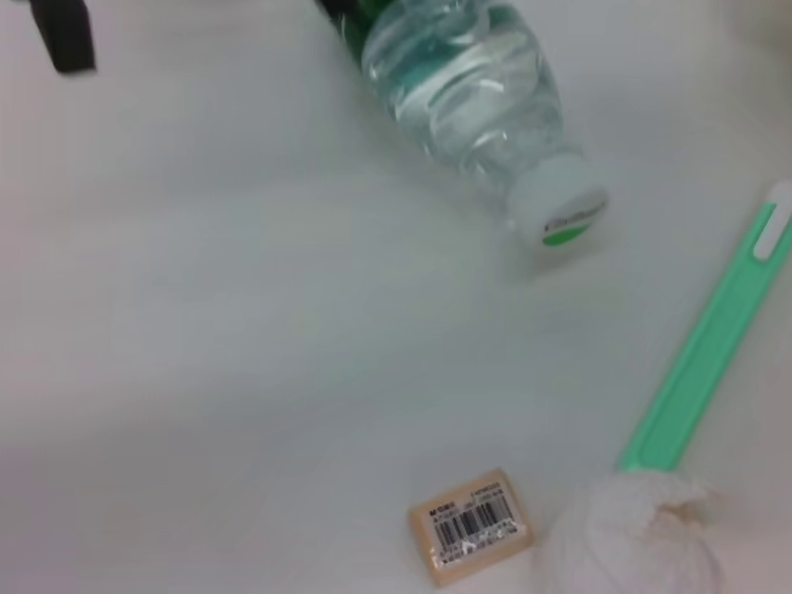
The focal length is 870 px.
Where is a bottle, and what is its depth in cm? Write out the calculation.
Position in the image: (458, 56)
Endpoints: (400, 128), (527, 25)
Size in the image = sqrt((527 - 400)^2 + (128 - 25)^2) = 164 px
Actual size ≈ 5.6 cm
Distance = focal length * actual size / size in the image = 870 * 5.6 / 164 = 29.7 cm
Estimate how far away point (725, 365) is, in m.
0.29
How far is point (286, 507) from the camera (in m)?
0.27
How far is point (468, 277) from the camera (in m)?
0.31
